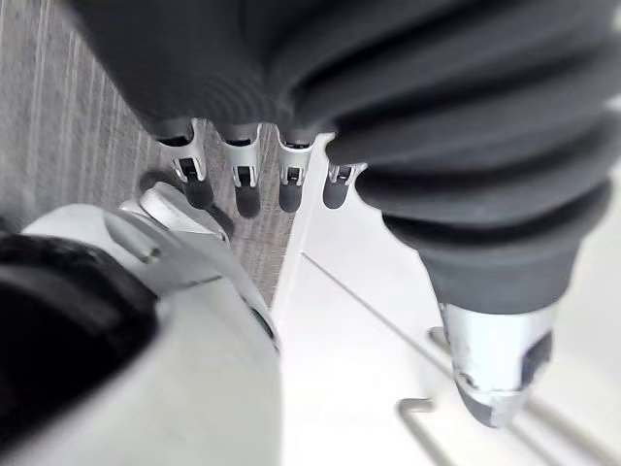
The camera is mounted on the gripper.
Between the spot at (x=317, y=217) and the spot at (x=149, y=181), which is at greater depth?
The spot at (x=317, y=217), by depth.
How far do you reckon the spot at (x=86, y=99) is from the spot at (x=317, y=217)?
Roughly 428 millimeters in a straight line.
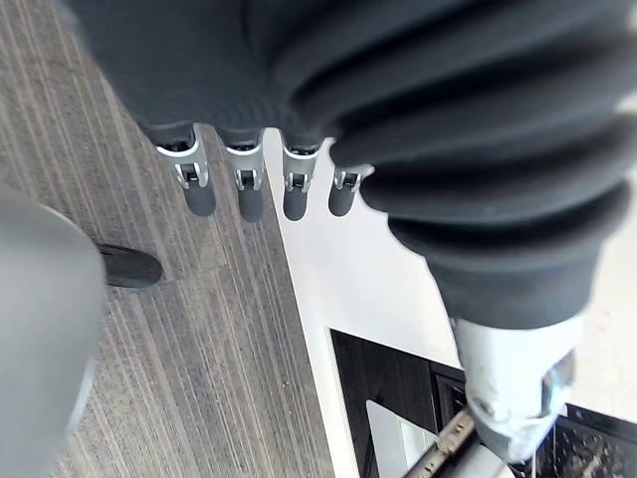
Between the spot at (x=28, y=183) and the spot at (x=488, y=117), which is at greater depth?
The spot at (x=28, y=183), by depth.
How far do you reckon the spot at (x=358, y=269) is from the spot at (x=488, y=117)?
Roughly 444 millimeters in a straight line.
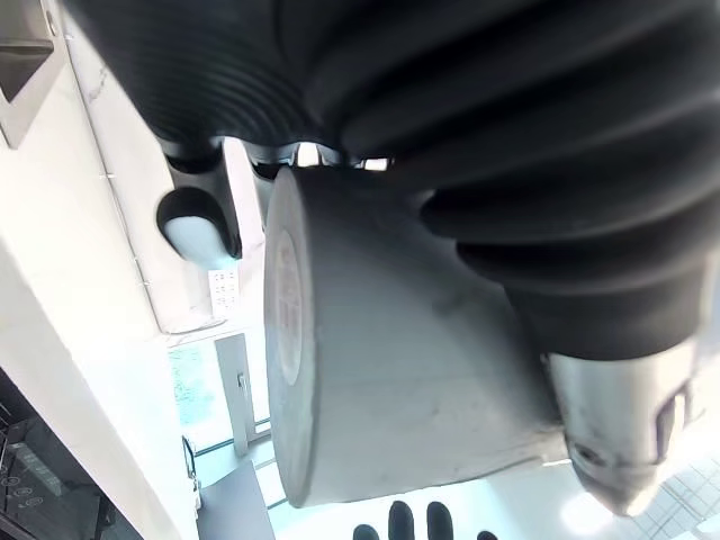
Between the spot at (x=164, y=126) and the spot at (x=92, y=125), which is at greater depth?
The spot at (x=92, y=125), by depth.
How far do you reckon the spot at (x=304, y=406) is from the spot at (x=164, y=126)?
Roughly 73 millimeters in a straight line.
